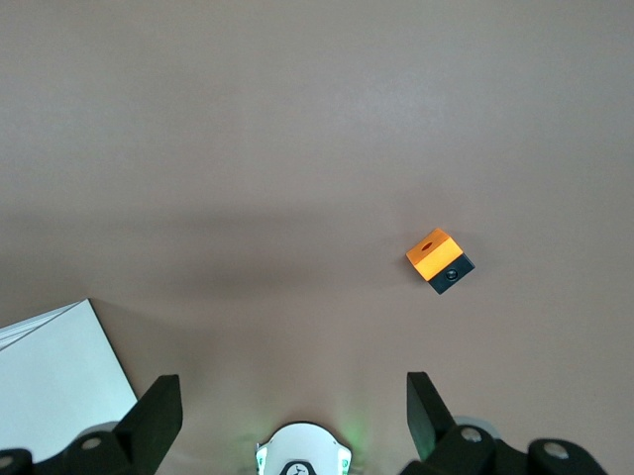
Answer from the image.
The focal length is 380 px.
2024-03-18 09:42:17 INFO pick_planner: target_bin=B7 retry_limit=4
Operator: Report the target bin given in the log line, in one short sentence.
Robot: The target bin is B7.
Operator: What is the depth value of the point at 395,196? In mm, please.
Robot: 644
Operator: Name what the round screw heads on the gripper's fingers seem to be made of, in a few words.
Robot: Silvery metal
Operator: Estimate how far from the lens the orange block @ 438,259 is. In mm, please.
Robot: 590
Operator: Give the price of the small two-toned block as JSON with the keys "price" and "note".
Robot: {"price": null, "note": "The price can't be told from the photo."}
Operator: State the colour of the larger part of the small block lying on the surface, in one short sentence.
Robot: The larger part of the block is orange.
